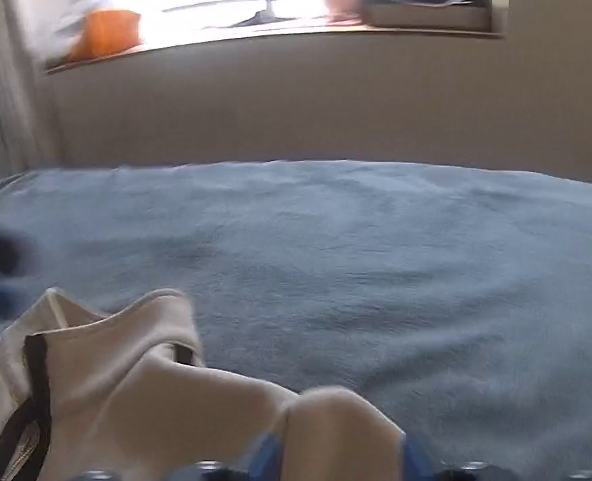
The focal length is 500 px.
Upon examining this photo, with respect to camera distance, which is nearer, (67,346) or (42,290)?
(67,346)

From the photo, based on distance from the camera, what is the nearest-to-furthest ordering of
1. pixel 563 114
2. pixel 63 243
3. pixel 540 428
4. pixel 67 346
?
pixel 540 428
pixel 67 346
pixel 63 243
pixel 563 114

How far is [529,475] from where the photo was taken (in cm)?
21.9

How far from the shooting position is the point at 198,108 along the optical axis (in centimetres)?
140.4

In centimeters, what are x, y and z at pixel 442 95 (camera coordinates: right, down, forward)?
(35.1, -36.8, 118.6)

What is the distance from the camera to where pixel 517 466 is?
8.89 inches

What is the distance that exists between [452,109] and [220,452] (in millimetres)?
1130

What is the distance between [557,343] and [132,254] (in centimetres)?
38.5

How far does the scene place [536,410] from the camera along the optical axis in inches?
10.13

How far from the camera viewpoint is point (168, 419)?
0.846ft

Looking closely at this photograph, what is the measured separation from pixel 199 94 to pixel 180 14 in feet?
2.241

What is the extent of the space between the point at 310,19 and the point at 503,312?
1427mm

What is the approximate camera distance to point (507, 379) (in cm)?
28.3

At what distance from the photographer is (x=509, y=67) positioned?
43.44 inches

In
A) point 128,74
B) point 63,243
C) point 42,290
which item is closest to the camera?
point 42,290

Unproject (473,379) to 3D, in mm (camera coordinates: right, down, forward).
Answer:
(108, 83, 288)

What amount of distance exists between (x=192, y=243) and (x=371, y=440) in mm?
325

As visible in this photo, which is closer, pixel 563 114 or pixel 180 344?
pixel 180 344

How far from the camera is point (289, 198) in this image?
0.562 meters

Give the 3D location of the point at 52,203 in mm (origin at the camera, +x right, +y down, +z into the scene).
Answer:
(-347, -64, 663)

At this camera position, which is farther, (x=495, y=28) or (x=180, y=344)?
(x=495, y=28)

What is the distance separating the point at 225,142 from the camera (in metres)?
1.420

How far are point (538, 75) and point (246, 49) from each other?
746 mm
